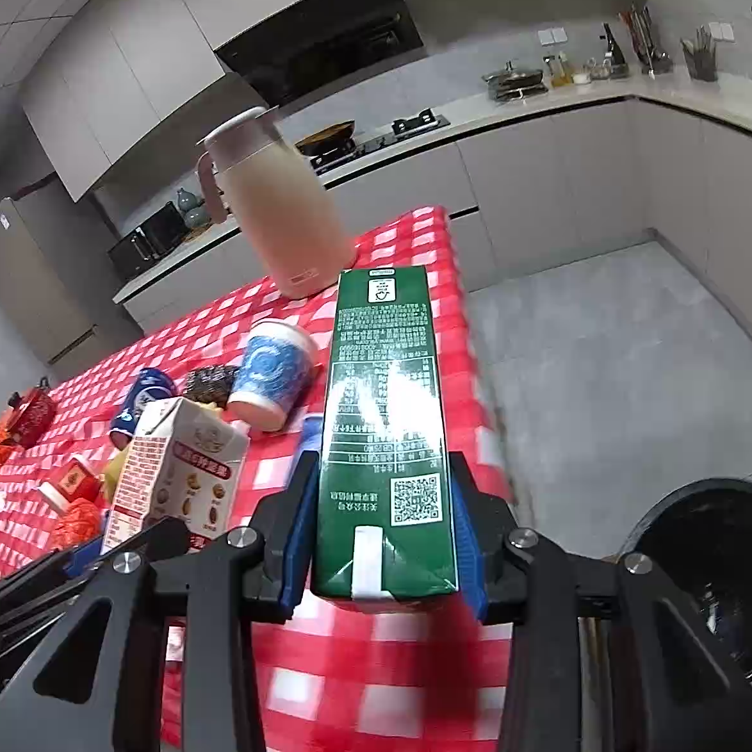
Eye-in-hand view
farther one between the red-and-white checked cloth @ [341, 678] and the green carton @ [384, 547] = the red-and-white checked cloth
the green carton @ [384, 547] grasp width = 35 mm
